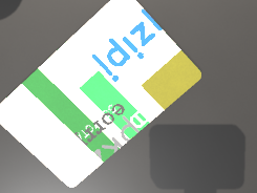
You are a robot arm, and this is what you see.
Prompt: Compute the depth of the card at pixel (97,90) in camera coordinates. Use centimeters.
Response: 23.6

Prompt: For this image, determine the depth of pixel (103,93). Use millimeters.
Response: 236

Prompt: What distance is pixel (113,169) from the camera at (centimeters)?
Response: 24.9

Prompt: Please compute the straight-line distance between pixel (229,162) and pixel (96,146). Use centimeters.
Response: 6.5

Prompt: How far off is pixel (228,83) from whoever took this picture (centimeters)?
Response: 23.4

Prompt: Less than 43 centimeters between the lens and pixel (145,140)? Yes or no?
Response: Yes

